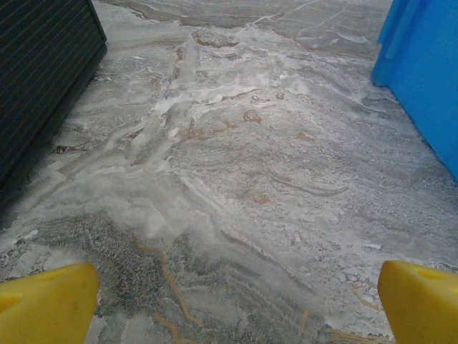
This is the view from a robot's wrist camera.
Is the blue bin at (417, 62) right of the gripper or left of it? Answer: Horizontally, the blue bin at (417, 62) is offset from the gripper to the right.
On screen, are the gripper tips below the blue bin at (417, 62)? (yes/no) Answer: Yes.
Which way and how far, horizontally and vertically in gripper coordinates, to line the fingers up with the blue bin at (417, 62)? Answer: The in-plane displacement from the gripper axis to the blue bin at (417, 62) amounts to 4.9 in right and 2.3 in up.
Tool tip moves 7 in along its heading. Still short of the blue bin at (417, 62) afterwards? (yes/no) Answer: no
